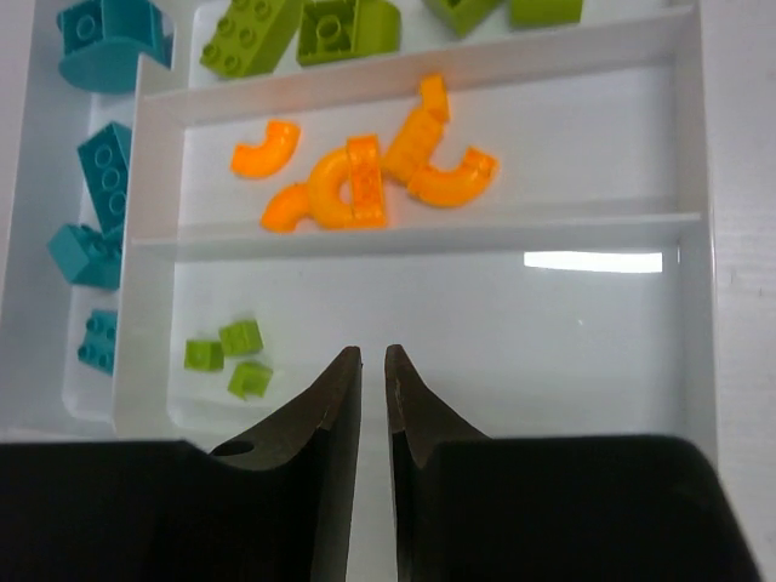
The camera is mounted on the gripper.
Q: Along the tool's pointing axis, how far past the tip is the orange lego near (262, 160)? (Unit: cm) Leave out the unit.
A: 14.0
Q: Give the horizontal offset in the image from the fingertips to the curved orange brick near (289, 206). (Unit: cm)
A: left by 4.6
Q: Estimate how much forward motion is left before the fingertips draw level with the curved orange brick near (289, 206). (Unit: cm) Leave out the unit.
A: 11.2
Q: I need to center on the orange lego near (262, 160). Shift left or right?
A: left
